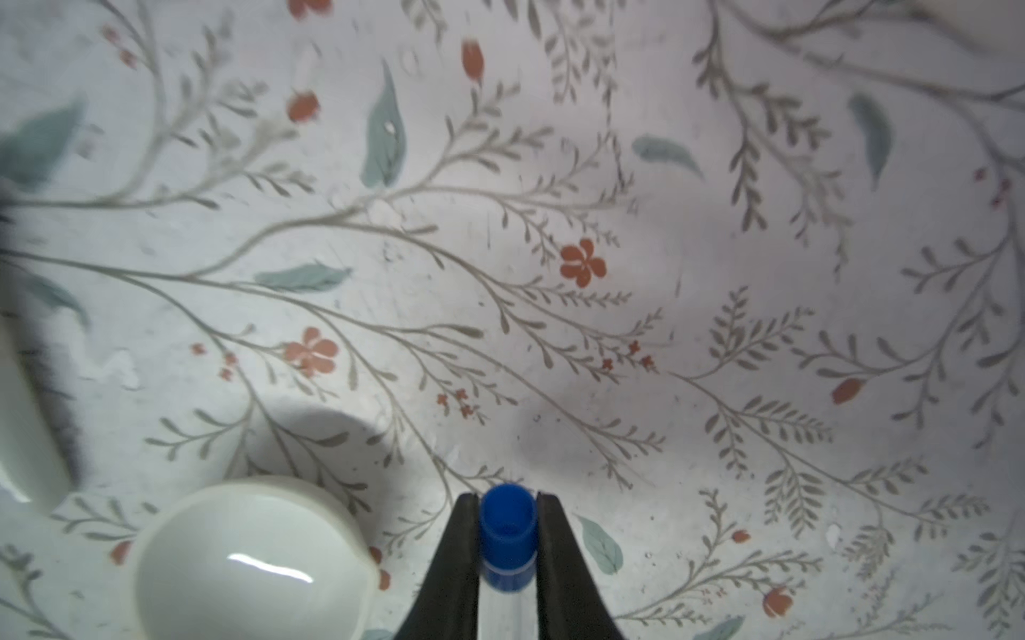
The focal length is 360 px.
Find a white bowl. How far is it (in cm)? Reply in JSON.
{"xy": [251, 563], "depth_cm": 11.8}
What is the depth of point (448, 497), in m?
0.122
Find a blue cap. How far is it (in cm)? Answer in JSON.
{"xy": [507, 505], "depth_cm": 8.3}
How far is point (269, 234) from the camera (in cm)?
10.5
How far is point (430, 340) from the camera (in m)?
0.113
